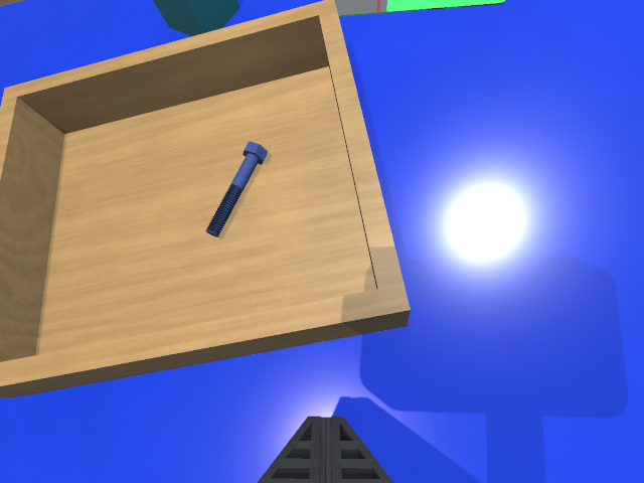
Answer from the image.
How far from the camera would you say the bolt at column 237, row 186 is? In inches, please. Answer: Roughly 6.4 in.
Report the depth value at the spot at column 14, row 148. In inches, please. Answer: Roughly 6.6 in.
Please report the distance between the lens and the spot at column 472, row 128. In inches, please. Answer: Roughly 6.5 in.
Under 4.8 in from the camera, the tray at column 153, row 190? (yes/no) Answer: No.
